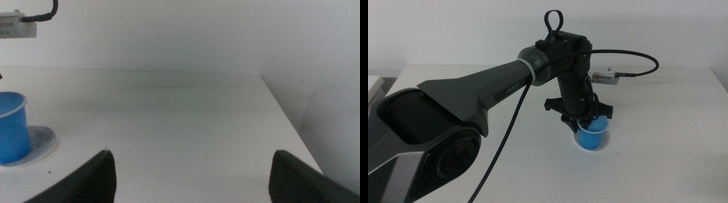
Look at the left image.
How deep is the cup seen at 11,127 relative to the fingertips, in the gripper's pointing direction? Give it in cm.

19.1 centimetres.

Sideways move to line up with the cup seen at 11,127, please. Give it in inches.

Left 8.7 inches.

